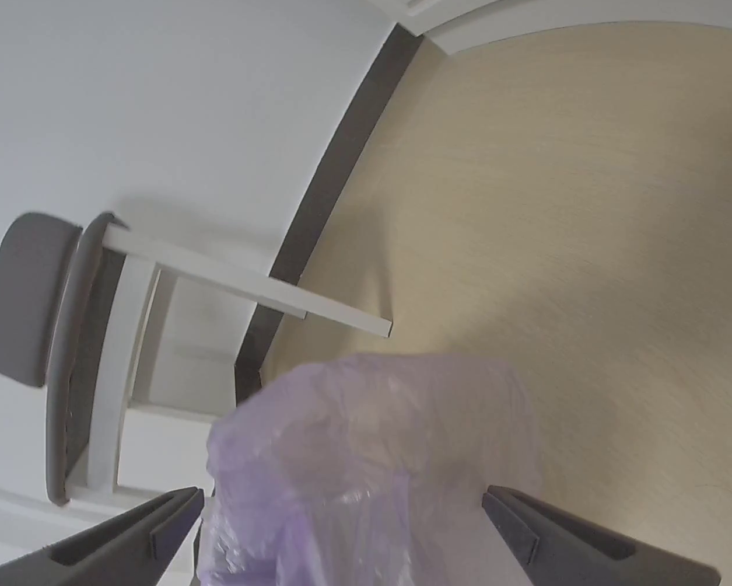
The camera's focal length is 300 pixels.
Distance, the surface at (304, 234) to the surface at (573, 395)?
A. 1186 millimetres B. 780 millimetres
B.
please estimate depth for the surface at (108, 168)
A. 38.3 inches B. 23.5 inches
B.
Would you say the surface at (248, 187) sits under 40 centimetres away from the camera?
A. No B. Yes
A.
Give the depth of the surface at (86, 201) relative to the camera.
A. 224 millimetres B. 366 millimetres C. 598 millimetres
C.
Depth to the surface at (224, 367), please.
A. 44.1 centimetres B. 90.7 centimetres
B.
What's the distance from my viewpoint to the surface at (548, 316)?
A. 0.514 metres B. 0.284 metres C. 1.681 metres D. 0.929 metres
B.
